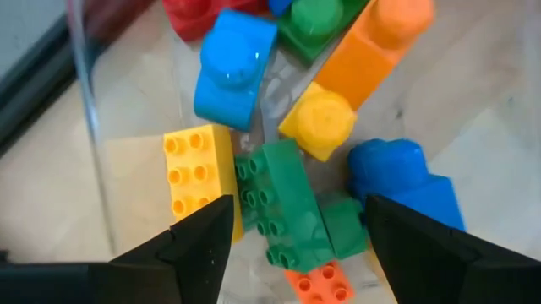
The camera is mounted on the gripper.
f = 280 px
**Question:** If the arm jogs its gripper a bit to the left in the camera image, does that move it away from or toward the yellow brick at (190, 172)?
**Answer:** Toward

**Question:** If you counted objects on each side of the photo's vertical midline, which side's count, right or left, would include the orange brick at (385, 38)?
**Answer:** Right

**Question:** Splitting the photo down the middle, which half would be safe to throw away if the orange brick at (385, 38) is needed, left or right?
**Answer:** Left

**Question:** If this camera image were flipped horizontally twice, which side of the green brick at (279, 203) would the yellow brick at (190, 172) be on: right or left?
**Answer:** Left

